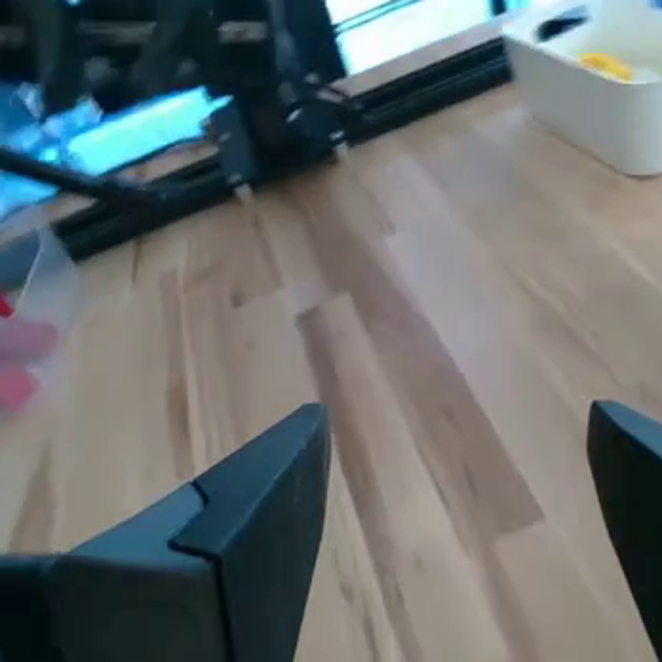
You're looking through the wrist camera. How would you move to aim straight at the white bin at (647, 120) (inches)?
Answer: 6.3 inches to the right, 1.4 inches up
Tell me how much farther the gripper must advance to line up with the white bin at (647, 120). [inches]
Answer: 14.4 inches
